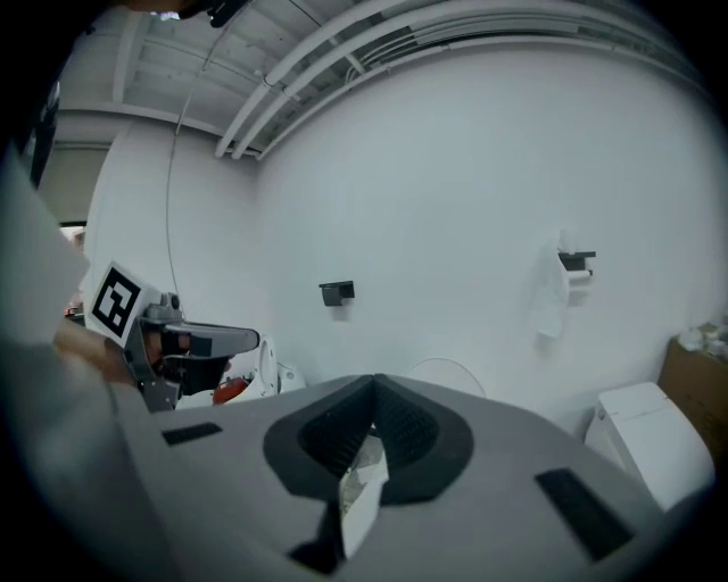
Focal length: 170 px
Say which is nearer to the lens: point (439, 174) or point (321, 172).
a) point (439, 174)
b) point (321, 172)
a
Depth estimate for point (423, 225), please.
a) 335 millimeters
b) 508 millimeters
c) 769 millimeters
d) 221 millimeters
c
Given 900 millimeters, is point (240, 182) nearer the camera than that?
a) Yes
b) No
b
Please report the distance between the lens and point (430, 364).
a) 147 millimeters
b) 501 millimeters
c) 79 millimeters
d) 271 millimeters
b
